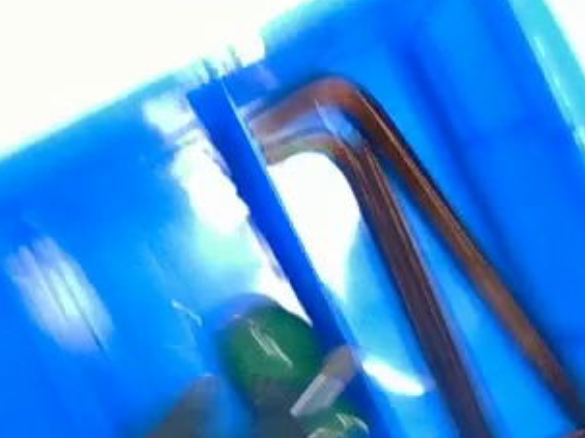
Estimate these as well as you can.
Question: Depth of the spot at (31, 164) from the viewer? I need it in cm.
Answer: 21.0 centimetres

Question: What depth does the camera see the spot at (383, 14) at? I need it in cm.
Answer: 23.8 centimetres

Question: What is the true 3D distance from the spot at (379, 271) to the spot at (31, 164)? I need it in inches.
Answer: 5.4 inches

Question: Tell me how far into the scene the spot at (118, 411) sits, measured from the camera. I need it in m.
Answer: 0.278 metres

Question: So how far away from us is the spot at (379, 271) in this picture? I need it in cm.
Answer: 29.1 centimetres

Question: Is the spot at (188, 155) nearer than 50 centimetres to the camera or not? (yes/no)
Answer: yes

